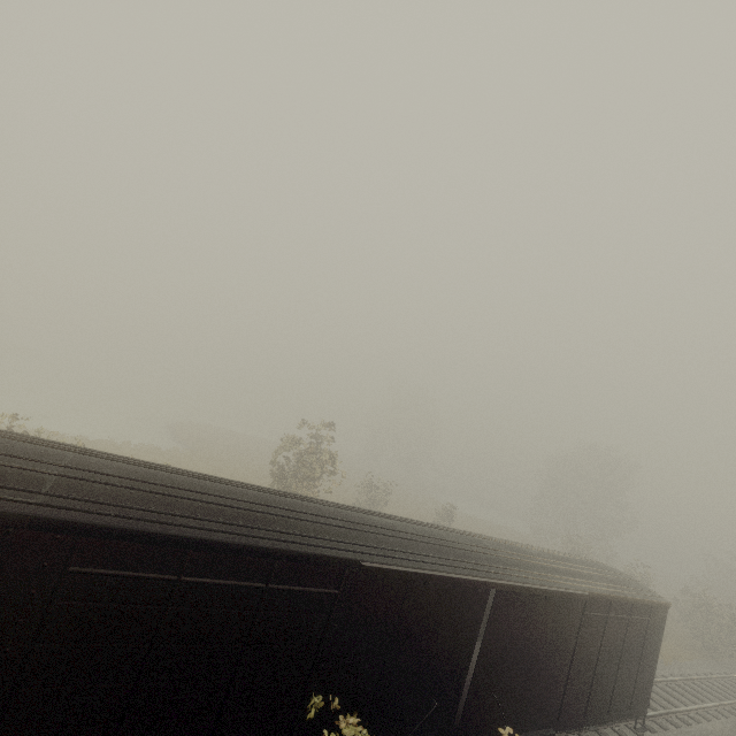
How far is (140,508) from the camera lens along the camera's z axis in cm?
530

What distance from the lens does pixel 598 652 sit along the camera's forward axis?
418 inches

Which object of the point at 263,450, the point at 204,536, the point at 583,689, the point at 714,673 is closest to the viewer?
the point at 204,536

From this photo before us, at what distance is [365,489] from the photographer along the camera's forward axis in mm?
29703

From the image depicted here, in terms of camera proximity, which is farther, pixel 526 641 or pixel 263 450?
pixel 263 450

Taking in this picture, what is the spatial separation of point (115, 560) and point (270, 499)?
2.95 m

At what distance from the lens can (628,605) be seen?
447 inches

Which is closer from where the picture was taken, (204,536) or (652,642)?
(204,536)

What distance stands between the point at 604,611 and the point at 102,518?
12.9 metres

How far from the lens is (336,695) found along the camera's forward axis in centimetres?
652

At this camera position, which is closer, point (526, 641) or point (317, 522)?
point (317, 522)

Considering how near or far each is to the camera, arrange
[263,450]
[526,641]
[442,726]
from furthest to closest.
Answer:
[263,450], [526,641], [442,726]

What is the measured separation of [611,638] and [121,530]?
13486 millimetres

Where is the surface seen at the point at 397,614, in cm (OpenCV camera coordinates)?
(57, 476, 709)

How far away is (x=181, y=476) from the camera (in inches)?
274

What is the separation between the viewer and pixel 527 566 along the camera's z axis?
998 cm

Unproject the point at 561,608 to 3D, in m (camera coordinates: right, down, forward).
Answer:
(5.10, 6.34, 9.68)

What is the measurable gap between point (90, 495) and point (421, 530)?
7109 millimetres

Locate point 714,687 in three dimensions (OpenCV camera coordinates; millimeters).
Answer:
(18770, 17276, 19922)
